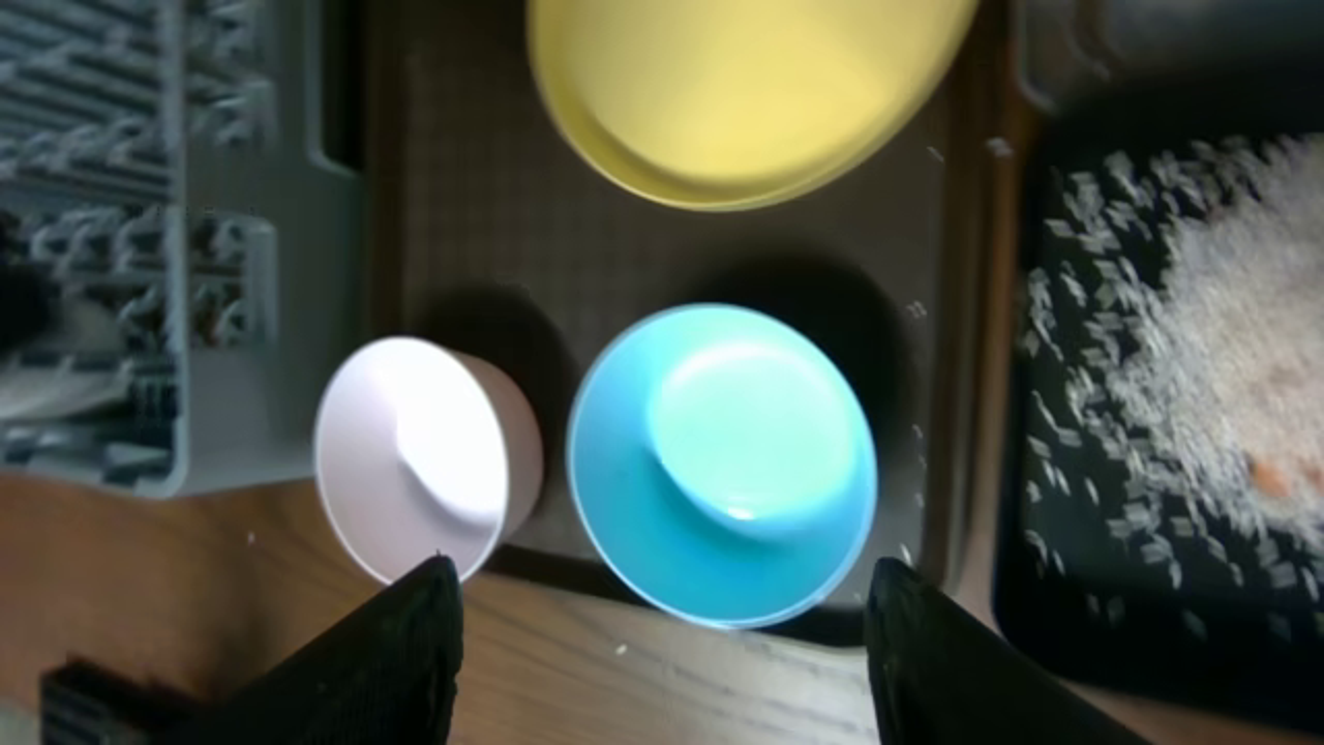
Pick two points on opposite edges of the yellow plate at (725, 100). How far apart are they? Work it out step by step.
Physical size ~ 15.8 cm
Edges: (547, 105), (921, 105)
Apparent size = 921 - 547 = 374 px
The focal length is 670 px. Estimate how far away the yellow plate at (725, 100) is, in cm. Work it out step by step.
Depth = focal length * physical size / apparent size = 670 * 15.8 / 374 = 28.3 cm
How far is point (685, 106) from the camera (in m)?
0.29
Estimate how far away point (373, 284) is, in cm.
37.3
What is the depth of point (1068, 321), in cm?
24.0
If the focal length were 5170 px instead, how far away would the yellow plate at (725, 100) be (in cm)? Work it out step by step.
Depth = focal length * physical size / apparent size = 5170 * 15.8 / 374 = 218.4 cm
